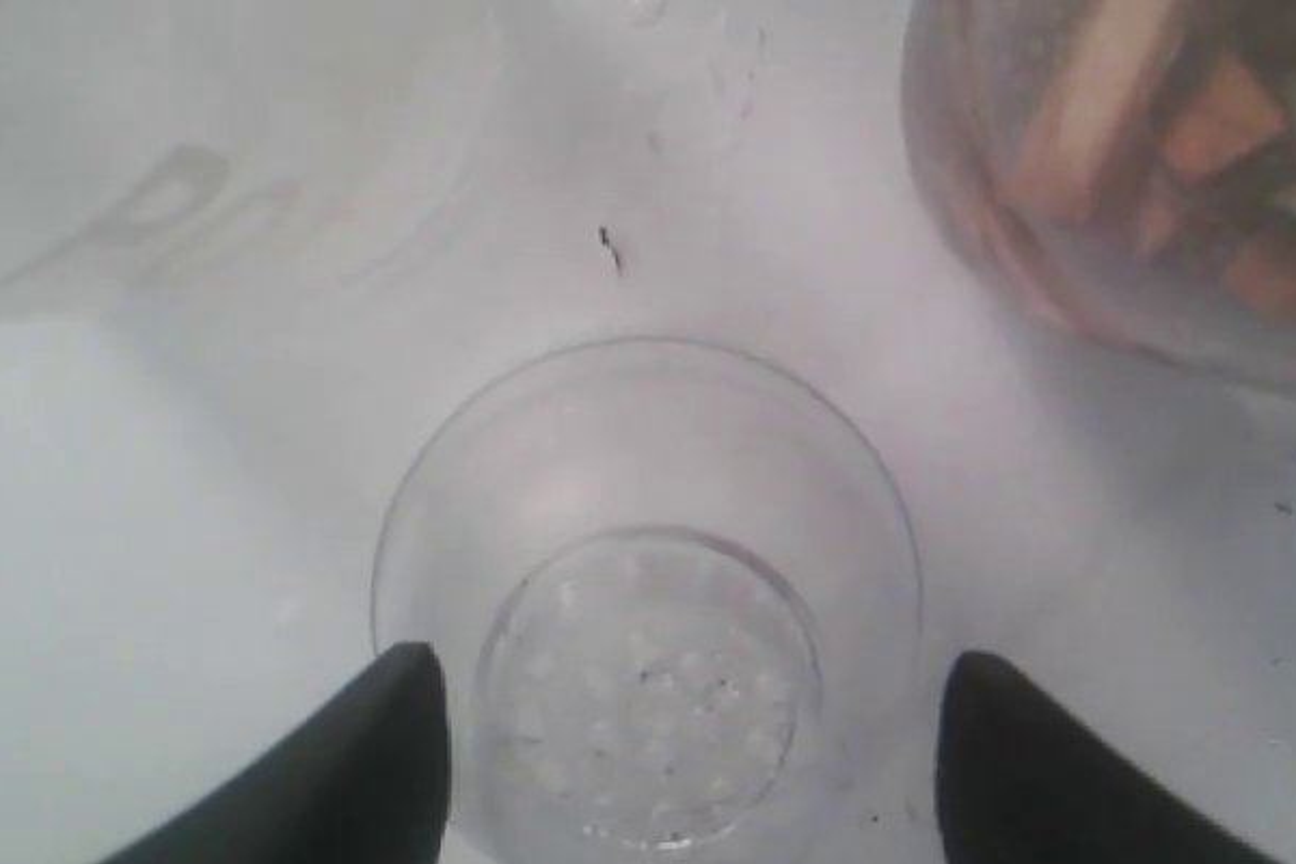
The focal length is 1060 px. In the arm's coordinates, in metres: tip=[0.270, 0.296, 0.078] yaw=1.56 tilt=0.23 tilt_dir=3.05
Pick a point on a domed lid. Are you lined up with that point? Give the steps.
Domed lid: at (644, 640)
Where the gripper would land: (680, 616)
Error right in the picture: about -0.006 m
Error up in the picture: about -0.005 m
Picture right, in the arm's axes = (cos(yaw), sin(yaw)) = (cos(1.56), sin(1.56)) = (0.011, 1.000)
Picture up, in the arm's axes = (-sin(yaw), cos(yaw)) = (-1.000, 0.011)
Move = error right * picture right + error up * picture up = -0.006 * (0.011, 1.000) + (-0.005) * (-1.000, 0.011) = (0.005, -0.006) m
Target = tip + move = (0.270, 0.296) + (0.005, -0.006) = (0.275, 0.290) m
Distance to move = sqrt(0.005^2 + (-0.006)^2) = 0.008 m
Lined up (within 0.02 m)? 0.008 < 0.02, so yes
